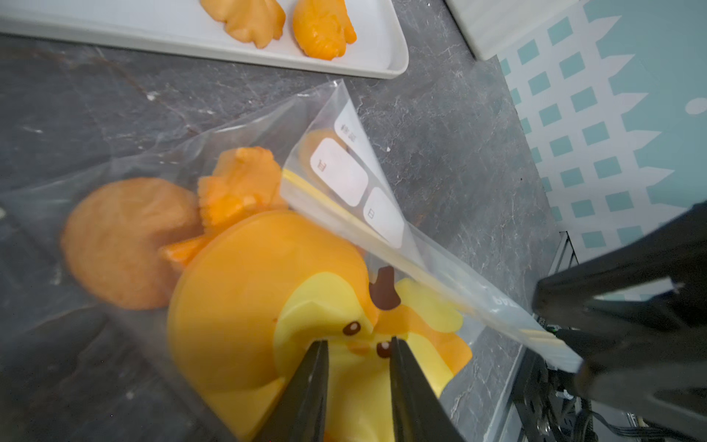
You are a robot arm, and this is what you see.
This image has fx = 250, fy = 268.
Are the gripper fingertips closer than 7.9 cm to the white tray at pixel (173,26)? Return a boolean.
false
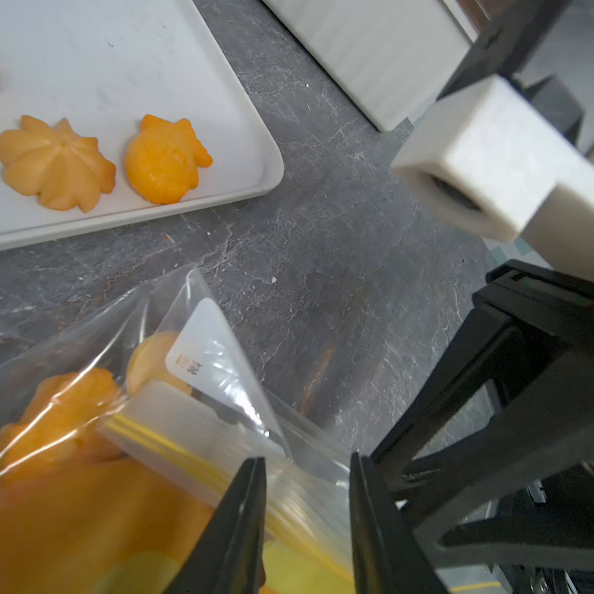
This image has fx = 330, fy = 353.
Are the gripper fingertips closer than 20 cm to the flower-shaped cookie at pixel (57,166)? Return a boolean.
true
